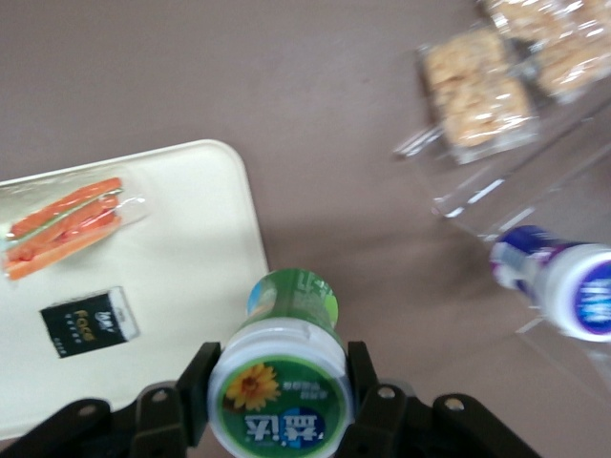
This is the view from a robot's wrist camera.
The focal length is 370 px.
Query: Determine whether the surface at (359, 93) is positioned at a distance of less than 70 cm from the camera. Answer in JSON.
Result: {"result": true}
Query: Determine whether the surface at (36, 97) is positioned at a distance of less than 20 cm from the camera. Answer in JSON.
Result: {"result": false}
Query: Determine whether the surface at (84, 87) is positioned at a distance of less than 18 cm from the camera. Answer in JSON.
Result: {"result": false}
Query: Determine whether the surface at (347, 405) is positioned at a distance of less than 9 cm from the camera. Answer in JSON.
Result: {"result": false}
